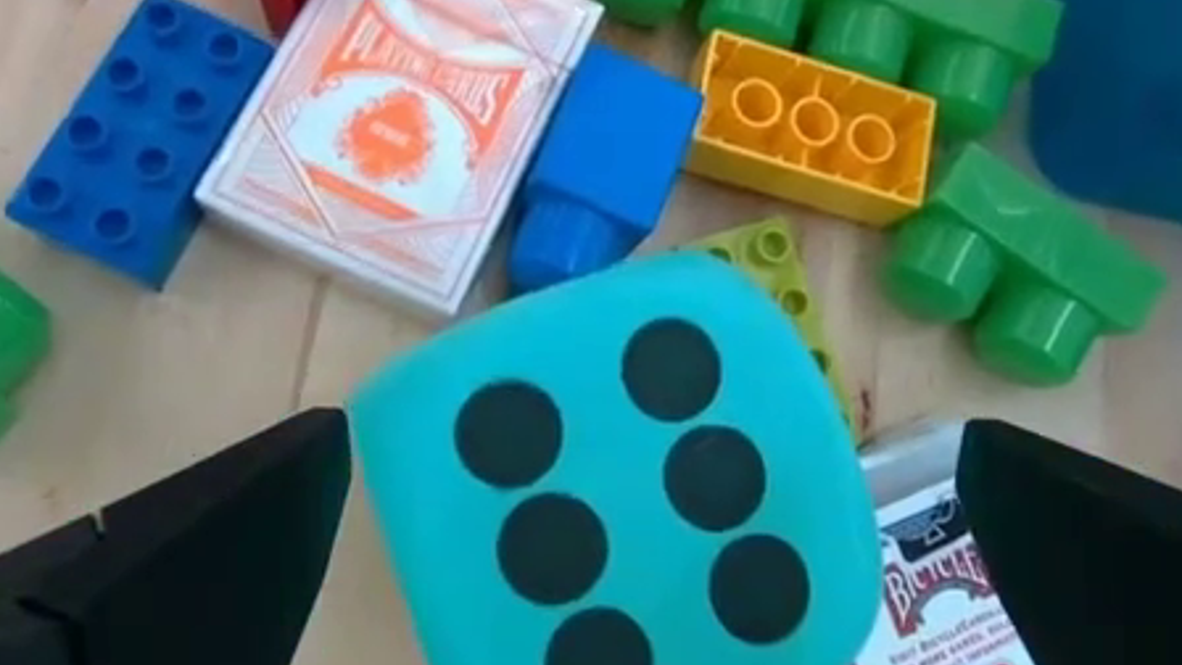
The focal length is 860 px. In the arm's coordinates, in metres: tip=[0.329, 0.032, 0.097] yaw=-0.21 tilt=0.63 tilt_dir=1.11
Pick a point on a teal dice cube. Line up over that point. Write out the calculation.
Teal dice cube: at (616, 518)
Where the gripper would land: (610, 463)
Gap right in the image ≈ 0.001 m
Gap up in the image ≈ -0.009 m
Image right, in the arm's axes = (cos(yaw), sin(yaw)) = (cos(-0.21), sin(-0.21)) = (0.978, -0.208)
Image up, in the arm's axes = (-sin(yaw), cos(yaw)) = (0.208, 0.978)
Move = gap right × image right + gap up × image up = 0.001 × (0.978, -0.208) + (-0.009) × (0.208, 0.978) = (-0.001, -0.009) m
New position = tip + move = (0.329, 0.032) + (-0.001, -0.009) = (0.328, 0.023) m
Length of the move = √((-0.001)² + (-0.009)²) = 0.009 m
Lined up before the move (within 0.02 m)? 0.009 < 0.02, so yes
